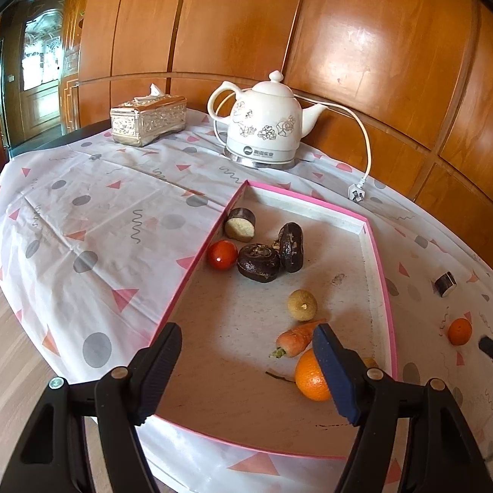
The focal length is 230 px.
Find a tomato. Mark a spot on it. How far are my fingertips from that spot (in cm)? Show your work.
Where the fingertips would meet: pixel (246, 324), depth ≈ 13.1 cm
Tomato: pixel (222, 254), depth ≈ 21.2 cm
Ahead = object depth - fingertip depth = 21.2 - 13.1 = 8.1 cm
Right of the fingertips ≈ -2.2 cm
Down from the fingertips ≈ -4.4 cm
Total distance = √(ahead² + right² + down²) = √(8.1² + (-2.2)² + (-4.4)²) = 9.5 cm
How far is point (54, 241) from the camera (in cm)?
21.4
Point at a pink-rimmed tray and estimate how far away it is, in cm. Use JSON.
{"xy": [220, 394], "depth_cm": 14.8}
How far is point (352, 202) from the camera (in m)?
0.358
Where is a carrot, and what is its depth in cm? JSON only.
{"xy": [291, 343], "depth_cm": 16.5}
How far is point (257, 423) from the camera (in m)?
0.137
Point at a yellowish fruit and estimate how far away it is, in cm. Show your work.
Position in the image: (302, 303)
Opposite edges: (287, 305), (317, 305)
Size in the image = 317 - 287 = 30 px
Physical size ≈ 2.6 cm
Distance = focal length · physical size / size in the image = 230 · 2.6 / 30 = 19.9 cm
